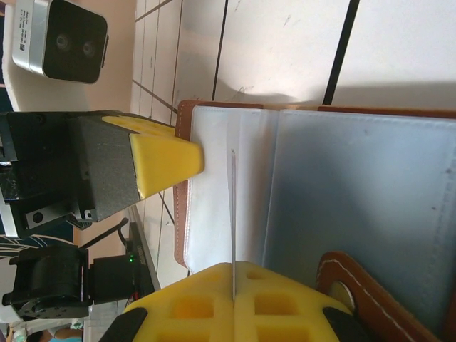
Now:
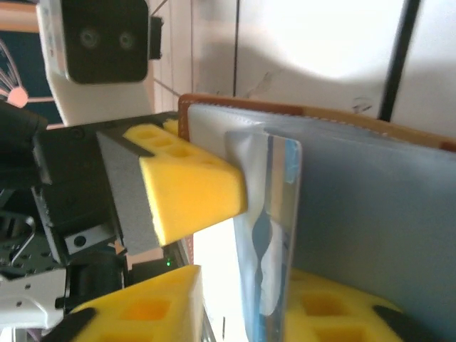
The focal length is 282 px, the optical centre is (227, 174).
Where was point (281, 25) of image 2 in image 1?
[255, 50]
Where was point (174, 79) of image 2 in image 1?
[155, 83]
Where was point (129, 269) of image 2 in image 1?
[90, 263]
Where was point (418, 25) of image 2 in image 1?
[344, 66]
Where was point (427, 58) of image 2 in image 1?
[348, 89]
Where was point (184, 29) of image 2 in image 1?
[170, 39]
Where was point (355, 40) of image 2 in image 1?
[307, 70]
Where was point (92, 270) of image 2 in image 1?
[53, 262]
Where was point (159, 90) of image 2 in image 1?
[137, 92]
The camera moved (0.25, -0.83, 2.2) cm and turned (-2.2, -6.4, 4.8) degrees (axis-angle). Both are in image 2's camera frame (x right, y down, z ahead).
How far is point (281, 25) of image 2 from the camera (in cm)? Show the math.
Match in image 1: (255, 50)
Lens distortion: small
With the camera's turn undone = (255, 50) rotated by (2.2, 6.4, -4.8) degrees = (277, 31)
Disparity in y = 31 − 25 = 6 px, too small to triangulate
Depth ≈ 10.6 cm
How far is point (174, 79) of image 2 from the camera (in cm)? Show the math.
Match in image 1: (155, 83)
Lens distortion: small
With the camera's turn undone = (155, 83) rotated by (2.2, 6.4, -4.8) degrees = (179, 78)
Disparity in x = 179 − 174 = 5 px, too small to triangulate
Depth ≈ 32.3 cm
